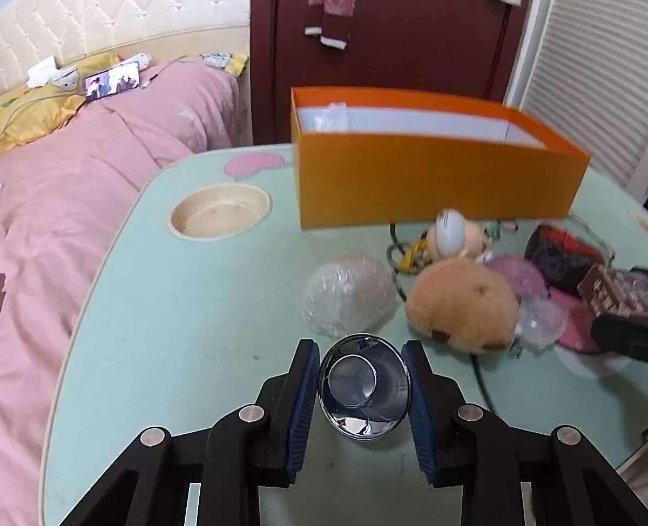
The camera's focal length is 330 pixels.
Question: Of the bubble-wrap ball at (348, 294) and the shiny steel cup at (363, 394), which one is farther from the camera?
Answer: bubble-wrap ball

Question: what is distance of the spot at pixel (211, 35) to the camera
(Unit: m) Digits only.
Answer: 0.729

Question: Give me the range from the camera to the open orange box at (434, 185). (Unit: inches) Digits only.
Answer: 8.1

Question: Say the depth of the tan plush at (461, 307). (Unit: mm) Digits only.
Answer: 131

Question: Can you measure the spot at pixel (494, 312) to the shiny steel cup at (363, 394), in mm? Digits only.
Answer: 69

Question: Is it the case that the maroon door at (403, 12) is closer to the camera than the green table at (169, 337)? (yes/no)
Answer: no

